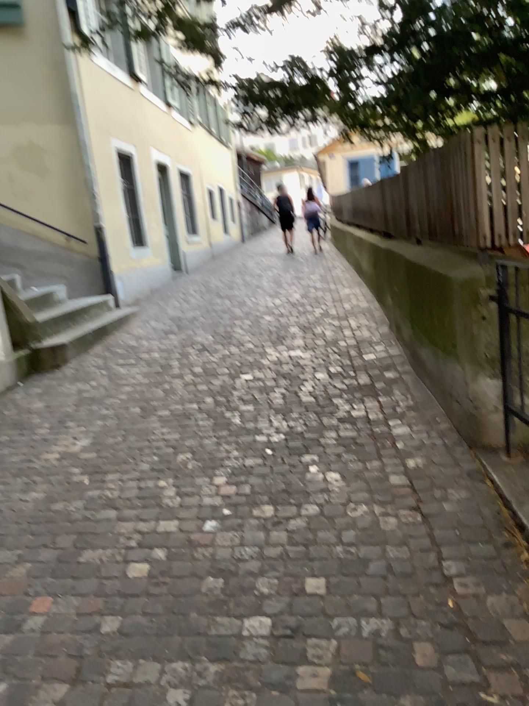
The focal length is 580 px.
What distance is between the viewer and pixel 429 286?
11.7 ft

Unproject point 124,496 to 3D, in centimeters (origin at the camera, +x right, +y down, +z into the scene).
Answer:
(-70, 72, 290)

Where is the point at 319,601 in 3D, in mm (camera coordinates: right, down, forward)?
(191, 885, 2066)

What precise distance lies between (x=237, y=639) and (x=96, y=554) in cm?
81

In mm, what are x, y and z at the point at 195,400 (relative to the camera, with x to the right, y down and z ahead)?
(-502, 351, 4188)

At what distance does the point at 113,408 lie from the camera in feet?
13.6

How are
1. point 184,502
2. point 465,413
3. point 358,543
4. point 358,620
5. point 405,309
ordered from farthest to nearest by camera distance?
point 405,309 > point 465,413 > point 184,502 > point 358,543 > point 358,620

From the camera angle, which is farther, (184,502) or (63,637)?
(184,502)

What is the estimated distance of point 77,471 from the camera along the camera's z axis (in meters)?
3.22

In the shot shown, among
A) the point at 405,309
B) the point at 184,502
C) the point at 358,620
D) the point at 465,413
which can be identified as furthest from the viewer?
the point at 405,309

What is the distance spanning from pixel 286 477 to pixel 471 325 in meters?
1.22

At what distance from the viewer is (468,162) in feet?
9.63

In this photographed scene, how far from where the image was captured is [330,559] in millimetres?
2289

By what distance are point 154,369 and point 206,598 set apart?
3.03m

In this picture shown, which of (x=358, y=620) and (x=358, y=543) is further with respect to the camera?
(x=358, y=543)

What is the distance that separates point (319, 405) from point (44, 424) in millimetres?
1855

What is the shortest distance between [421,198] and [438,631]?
9.23 ft

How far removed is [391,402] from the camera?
3.77 m

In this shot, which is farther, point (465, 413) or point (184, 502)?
point (465, 413)

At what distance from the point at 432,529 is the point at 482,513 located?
0.80 ft

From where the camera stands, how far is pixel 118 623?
2.04 meters

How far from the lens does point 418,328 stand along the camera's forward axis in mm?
3865

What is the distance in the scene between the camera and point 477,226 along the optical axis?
2.93 metres
